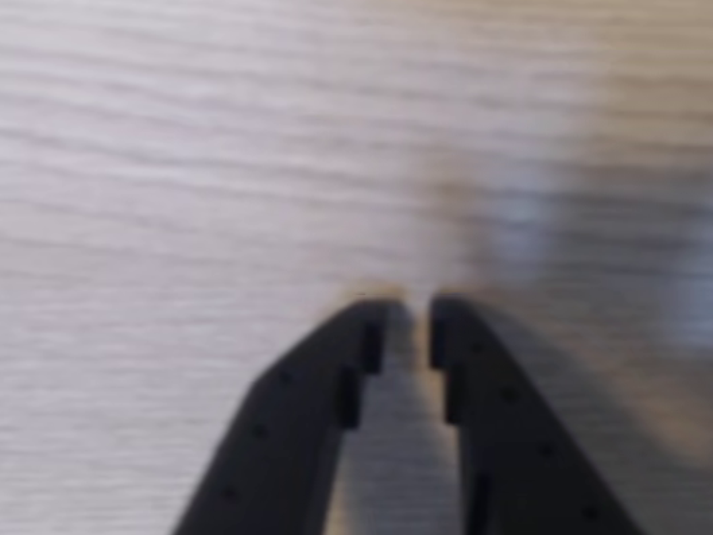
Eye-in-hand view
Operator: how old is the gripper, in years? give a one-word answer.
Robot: unknown
Operator: Tell me the distance between the camera and the table seen at 135,126.
Robot: ~10.4cm
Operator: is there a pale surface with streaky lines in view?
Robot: yes, there is
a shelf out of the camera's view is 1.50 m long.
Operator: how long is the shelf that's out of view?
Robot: the shelf is 1.50 m long.
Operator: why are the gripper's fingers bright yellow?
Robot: they're actually dark, nearly black
Operator: Say the depth of pixel 34,356.
Robot: ~11.4cm
Operator: How far from the camera would you say pixel 112,126 is?
Robot: ~10.3cm
